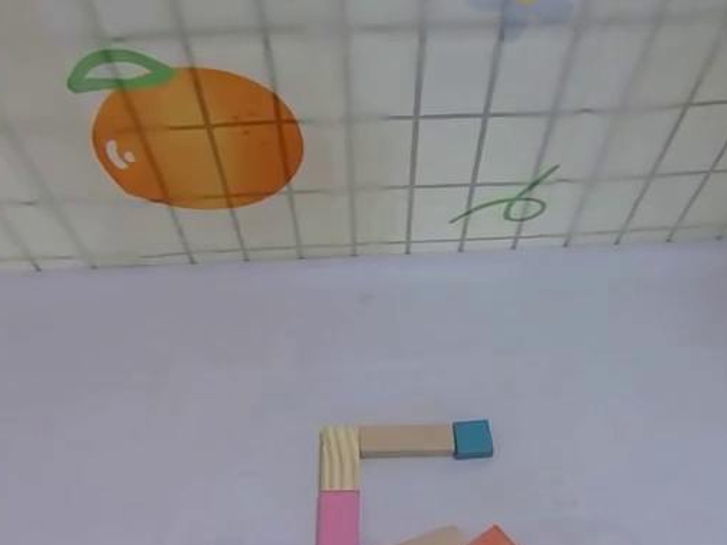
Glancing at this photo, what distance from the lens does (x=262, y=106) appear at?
0.537 m

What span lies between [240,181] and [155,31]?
0.527 feet

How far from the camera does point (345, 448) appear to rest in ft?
1.824

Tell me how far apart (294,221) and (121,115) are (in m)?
0.182

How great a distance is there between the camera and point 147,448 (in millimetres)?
564

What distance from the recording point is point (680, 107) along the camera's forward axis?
21.58 inches

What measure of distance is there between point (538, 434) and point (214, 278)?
0.340 metres

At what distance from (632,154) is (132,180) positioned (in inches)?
16.17

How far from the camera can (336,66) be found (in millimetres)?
507

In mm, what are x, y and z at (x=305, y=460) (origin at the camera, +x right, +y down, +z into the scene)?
(-46, 163, 552)

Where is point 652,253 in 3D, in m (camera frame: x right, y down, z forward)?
(0.282, -0.020, 0.691)

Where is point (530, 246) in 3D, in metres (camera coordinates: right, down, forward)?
(0.166, -0.029, 0.705)

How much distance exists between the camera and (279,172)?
600mm

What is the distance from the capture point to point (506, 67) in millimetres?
507

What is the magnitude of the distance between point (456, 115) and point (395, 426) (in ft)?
0.890

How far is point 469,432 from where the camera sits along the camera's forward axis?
0.560 m

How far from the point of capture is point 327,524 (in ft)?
1.709
